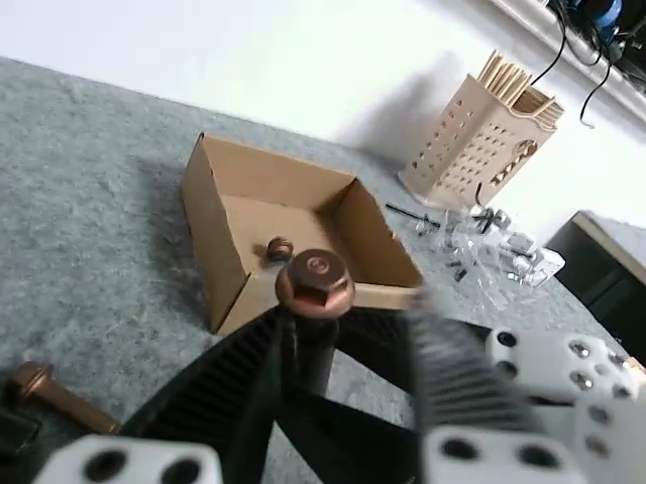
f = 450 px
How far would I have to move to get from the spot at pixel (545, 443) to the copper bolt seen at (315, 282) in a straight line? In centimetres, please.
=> 6.0 centimetres
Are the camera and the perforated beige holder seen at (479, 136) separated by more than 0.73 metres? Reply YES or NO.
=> NO
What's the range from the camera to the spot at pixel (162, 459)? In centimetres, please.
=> 7.1 centimetres
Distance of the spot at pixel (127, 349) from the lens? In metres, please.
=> 0.222 metres
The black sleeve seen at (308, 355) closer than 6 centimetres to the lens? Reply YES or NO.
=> NO
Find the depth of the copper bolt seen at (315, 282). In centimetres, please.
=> 11.5 centimetres
